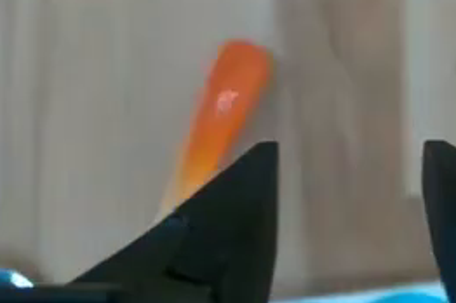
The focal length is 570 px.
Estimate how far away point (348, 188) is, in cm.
16.9
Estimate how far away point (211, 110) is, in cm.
16.7
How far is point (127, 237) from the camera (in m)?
0.163
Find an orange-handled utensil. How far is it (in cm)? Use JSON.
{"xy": [244, 63], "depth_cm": 16.9}
